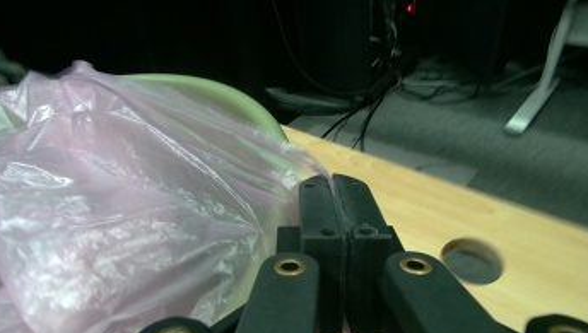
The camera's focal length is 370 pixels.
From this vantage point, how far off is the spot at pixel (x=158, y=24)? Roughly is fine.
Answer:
4 ft
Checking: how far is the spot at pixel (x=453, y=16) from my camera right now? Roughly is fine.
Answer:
5 ft
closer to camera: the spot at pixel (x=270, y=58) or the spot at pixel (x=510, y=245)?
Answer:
the spot at pixel (x=510, y=245)
